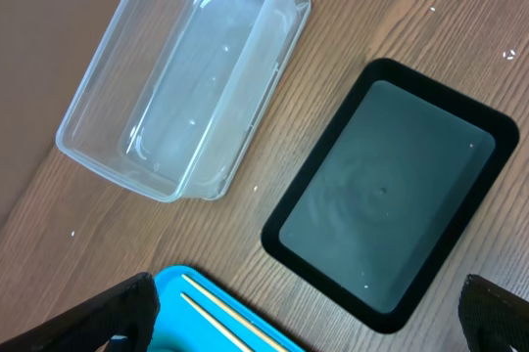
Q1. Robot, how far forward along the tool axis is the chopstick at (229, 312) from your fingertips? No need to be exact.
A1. The chopstick at (229, 312) is 22 centimetres ahead.

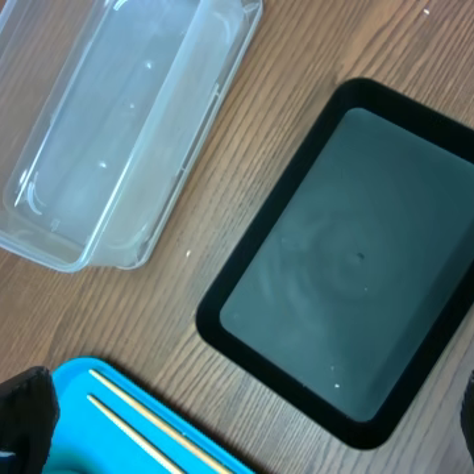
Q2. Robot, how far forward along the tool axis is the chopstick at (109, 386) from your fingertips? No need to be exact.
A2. The chopstick at (109, 386) is 24 centimetres ahead.

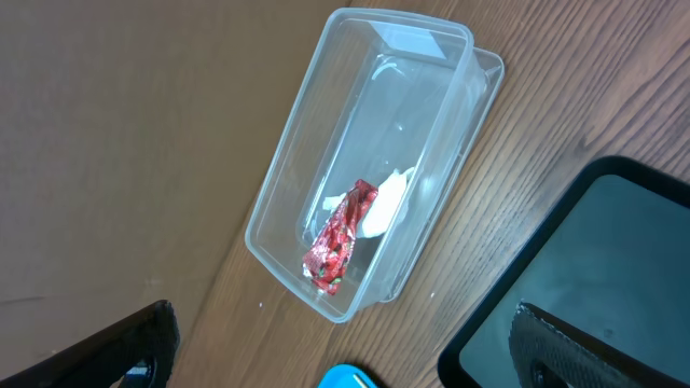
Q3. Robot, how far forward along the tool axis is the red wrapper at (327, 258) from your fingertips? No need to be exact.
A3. The red wrapper at (327, 258) is 27 centimetres ahead.

